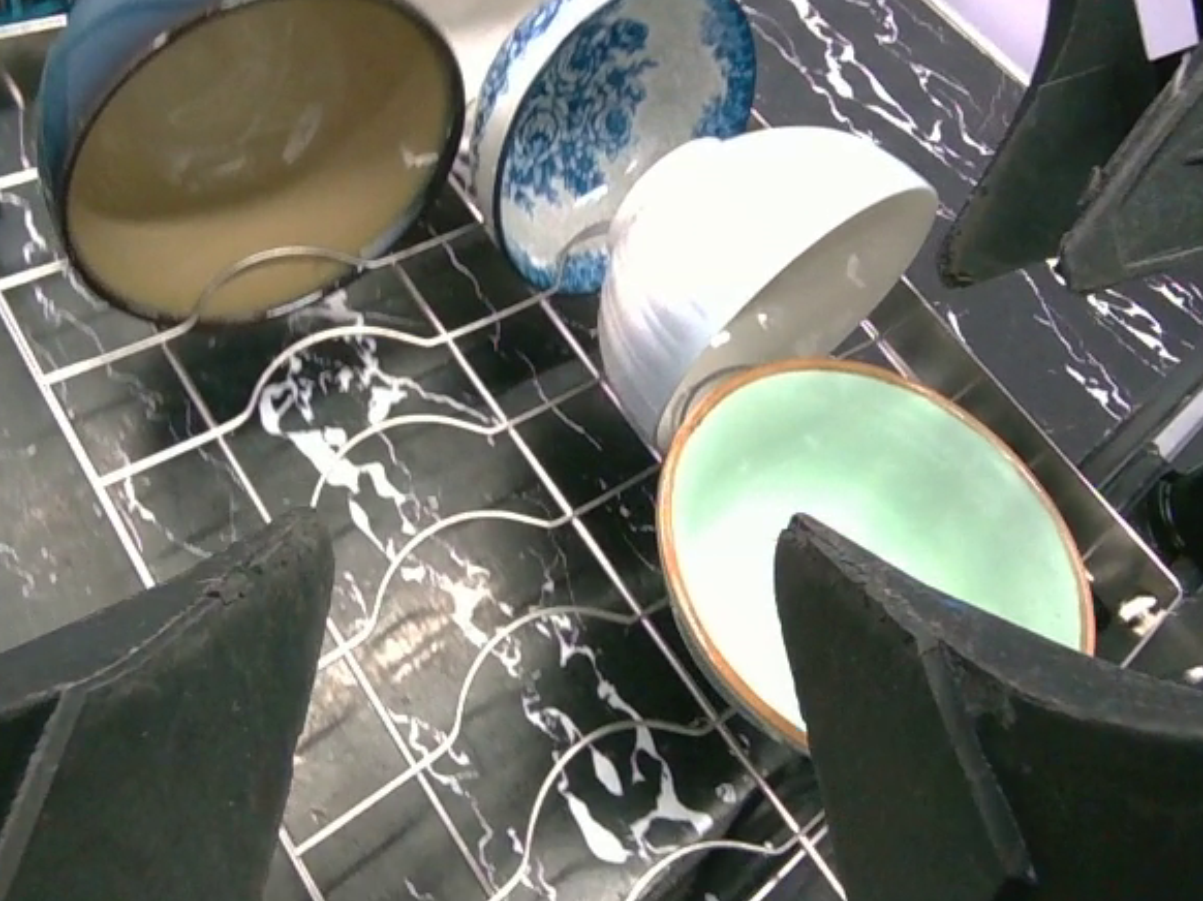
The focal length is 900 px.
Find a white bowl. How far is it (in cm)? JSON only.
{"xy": [772, 222], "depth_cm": 24.0}
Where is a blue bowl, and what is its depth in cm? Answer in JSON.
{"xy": [255, 91], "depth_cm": 29.3}
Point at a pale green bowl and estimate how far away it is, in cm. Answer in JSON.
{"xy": [821, 439], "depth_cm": 26.8}
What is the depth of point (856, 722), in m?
0.110
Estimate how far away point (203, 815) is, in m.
0.098
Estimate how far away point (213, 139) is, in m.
0.296
